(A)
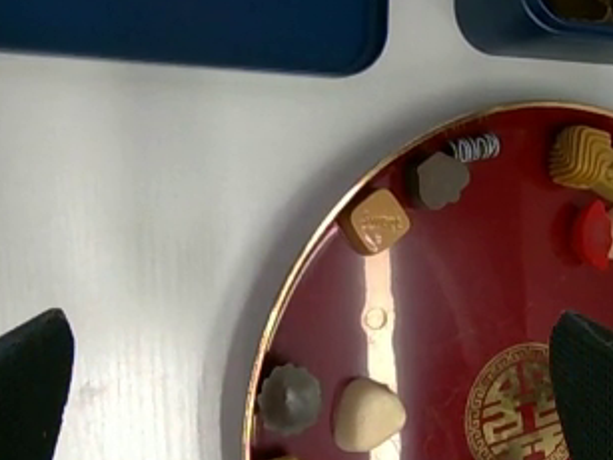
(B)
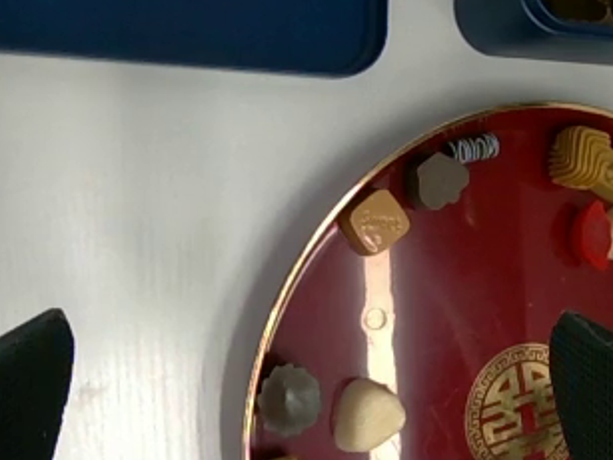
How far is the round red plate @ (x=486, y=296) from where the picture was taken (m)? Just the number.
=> 0.379
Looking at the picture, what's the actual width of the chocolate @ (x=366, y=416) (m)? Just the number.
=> 0.031
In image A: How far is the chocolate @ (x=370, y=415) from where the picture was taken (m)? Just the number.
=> 0.344
